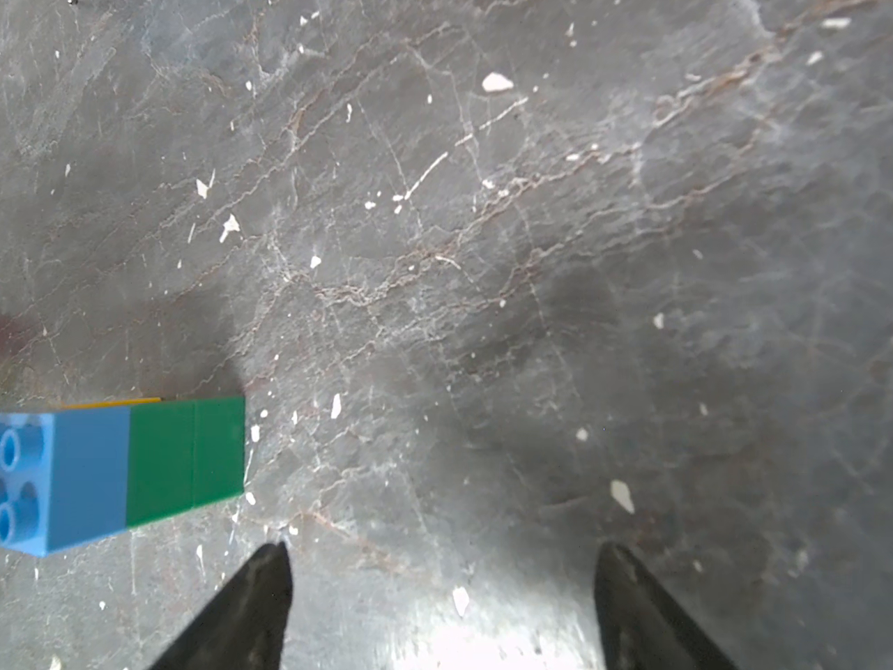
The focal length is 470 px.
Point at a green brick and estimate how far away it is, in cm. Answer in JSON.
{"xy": [163, 420], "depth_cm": 14.1}
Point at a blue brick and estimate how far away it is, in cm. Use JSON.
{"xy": [33, 490], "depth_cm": 11.6}
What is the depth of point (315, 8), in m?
0.169
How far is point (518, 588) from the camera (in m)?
0.116
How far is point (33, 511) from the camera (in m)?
0.114
